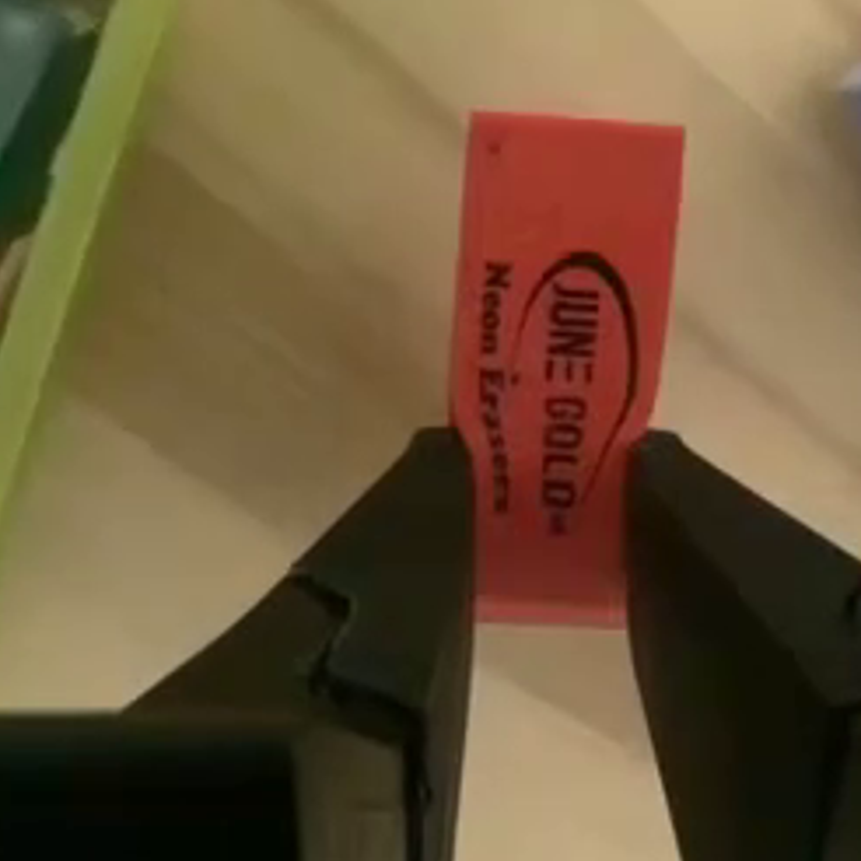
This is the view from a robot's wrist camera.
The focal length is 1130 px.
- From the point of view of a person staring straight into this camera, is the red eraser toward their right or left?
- Left.
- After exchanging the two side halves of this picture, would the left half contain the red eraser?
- Yes.
